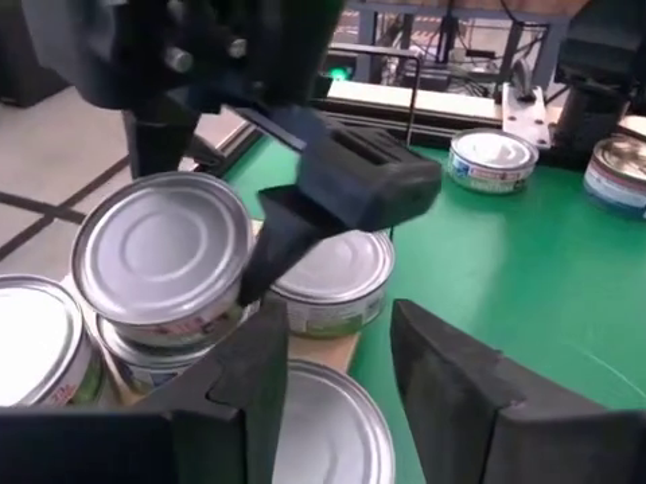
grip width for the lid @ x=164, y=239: 3.3 in
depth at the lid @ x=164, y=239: 8.1 in
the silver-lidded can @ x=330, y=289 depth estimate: 9.5 in
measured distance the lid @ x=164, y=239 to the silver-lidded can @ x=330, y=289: 3.6 in
